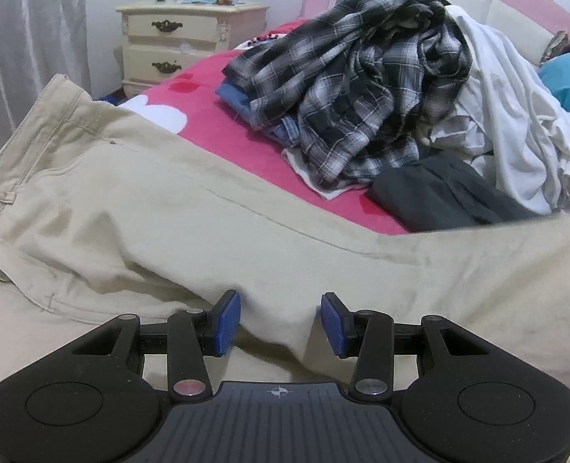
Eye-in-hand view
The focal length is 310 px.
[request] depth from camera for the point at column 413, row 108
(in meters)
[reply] 0.290 m
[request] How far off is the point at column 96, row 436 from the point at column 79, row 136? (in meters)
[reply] 0.304 m
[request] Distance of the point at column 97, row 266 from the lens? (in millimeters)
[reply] 177 mm
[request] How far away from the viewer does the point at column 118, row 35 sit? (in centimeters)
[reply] 109.2 cm
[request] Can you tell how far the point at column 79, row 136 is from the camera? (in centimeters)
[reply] 25.2 cm
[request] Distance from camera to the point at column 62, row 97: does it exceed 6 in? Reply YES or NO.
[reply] YES
